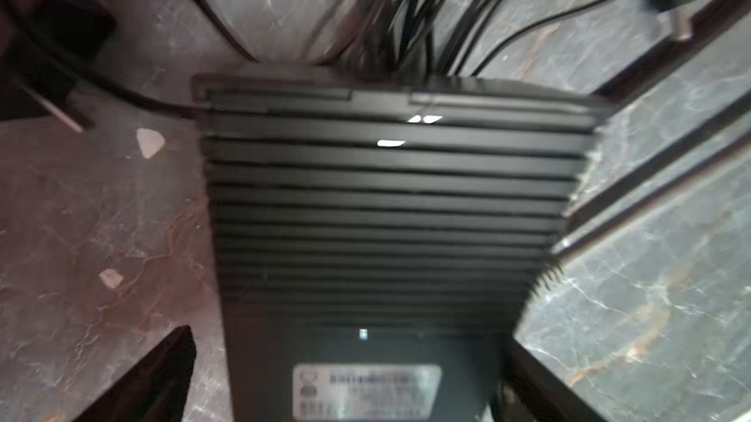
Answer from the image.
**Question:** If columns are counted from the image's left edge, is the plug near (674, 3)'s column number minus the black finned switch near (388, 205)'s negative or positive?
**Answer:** positive

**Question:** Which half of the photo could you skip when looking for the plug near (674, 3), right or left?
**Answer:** left

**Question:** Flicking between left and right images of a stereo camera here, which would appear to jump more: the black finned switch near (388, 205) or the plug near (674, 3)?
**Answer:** the black finned switch

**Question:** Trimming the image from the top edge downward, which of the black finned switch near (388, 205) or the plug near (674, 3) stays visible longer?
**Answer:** the black finned switch

